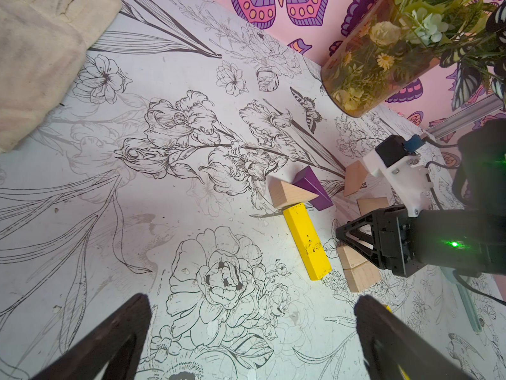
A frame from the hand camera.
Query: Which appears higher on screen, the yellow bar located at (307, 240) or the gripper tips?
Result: The yellow bar located at (307, 240).
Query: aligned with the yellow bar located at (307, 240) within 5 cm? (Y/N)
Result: N
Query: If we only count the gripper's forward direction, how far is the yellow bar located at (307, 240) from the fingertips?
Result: 15.3 cm.
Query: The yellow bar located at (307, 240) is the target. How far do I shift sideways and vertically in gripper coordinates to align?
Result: Right: 6.8 cm / down: 9.5 cm.
